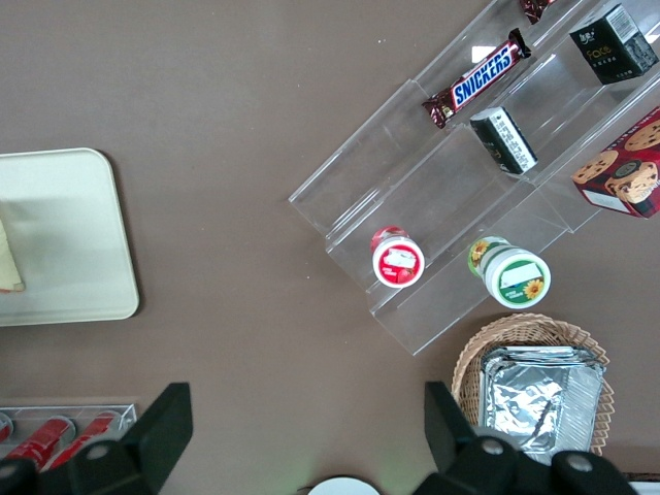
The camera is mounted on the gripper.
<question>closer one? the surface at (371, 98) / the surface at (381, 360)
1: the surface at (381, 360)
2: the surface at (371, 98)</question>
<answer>2</answer>
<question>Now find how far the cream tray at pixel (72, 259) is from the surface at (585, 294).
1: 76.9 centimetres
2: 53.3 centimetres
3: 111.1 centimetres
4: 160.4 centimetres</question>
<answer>1</answer>
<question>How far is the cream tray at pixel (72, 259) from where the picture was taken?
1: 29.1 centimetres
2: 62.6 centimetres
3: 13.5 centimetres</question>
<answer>2</answer>
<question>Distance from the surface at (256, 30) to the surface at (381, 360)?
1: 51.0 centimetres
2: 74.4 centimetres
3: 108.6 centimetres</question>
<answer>1</answer>
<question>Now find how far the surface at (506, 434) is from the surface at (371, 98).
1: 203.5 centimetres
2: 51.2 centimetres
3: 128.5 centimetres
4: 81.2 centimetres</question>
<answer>2</answer>
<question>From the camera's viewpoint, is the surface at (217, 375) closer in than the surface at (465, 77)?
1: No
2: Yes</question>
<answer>1</answer>
